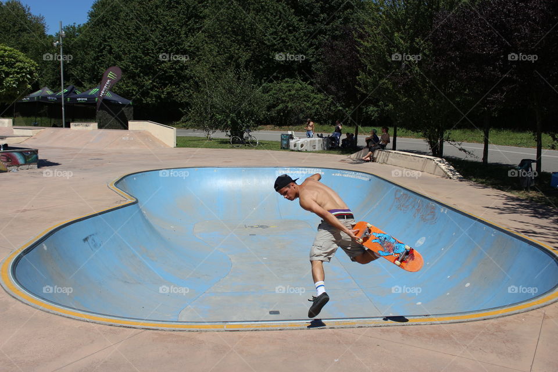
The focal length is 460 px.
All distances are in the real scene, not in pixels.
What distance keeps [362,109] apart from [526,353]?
114 ft

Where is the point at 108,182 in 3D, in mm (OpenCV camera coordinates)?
(-5017, -111, 13617)

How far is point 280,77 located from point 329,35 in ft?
21.4

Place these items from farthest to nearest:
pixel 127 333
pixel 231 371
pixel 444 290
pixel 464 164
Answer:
pixel 464 164 → pixel 444 290 → pixel 127 333 → pixel 231 371

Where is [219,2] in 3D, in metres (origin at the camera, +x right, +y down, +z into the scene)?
(-6.81, -20.97, 52.94)

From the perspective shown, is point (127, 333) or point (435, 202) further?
point (435, 202)

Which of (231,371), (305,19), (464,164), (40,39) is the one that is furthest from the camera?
(40,39)

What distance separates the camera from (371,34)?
64.9ft

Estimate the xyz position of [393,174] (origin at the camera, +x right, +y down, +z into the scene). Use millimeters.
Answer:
(3950, -392, 16016)

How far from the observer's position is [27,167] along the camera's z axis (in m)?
15.9

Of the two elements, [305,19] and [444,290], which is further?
[305,19]

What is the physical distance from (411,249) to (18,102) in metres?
39.7

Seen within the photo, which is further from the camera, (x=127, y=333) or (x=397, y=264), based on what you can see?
(x=397, y=264)

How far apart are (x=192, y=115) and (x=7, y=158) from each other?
14330mm

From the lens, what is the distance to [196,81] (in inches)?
1763

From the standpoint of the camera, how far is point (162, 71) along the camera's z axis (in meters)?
47.1

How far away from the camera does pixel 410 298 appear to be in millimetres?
7637

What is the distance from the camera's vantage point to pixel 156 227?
461 inches

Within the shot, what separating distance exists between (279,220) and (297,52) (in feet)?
115

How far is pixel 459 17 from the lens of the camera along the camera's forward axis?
1527 cm

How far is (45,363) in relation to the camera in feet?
12.6

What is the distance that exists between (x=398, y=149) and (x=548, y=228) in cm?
1881

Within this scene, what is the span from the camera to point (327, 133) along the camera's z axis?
134 feet
